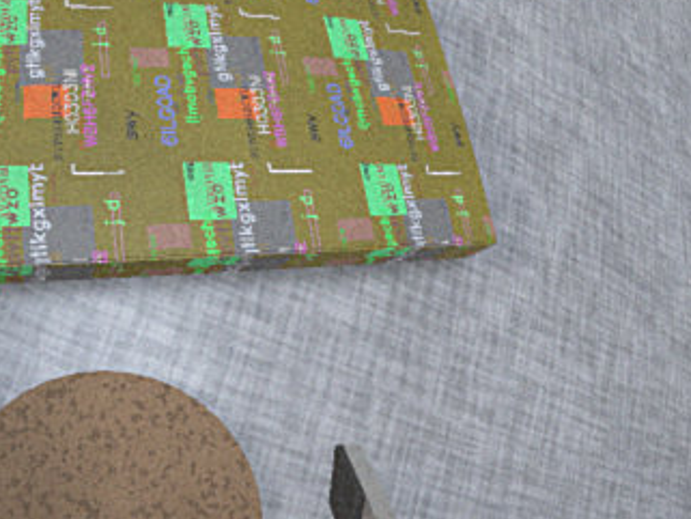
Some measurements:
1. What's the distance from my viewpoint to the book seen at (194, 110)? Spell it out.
Twenty-two centimetres.
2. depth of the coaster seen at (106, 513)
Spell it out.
Nineteen centimetres.
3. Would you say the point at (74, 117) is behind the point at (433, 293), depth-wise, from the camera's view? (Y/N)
N.
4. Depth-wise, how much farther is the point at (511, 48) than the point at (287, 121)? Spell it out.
Eleven centimetres.
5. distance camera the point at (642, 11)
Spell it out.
Forty-four centimetres.
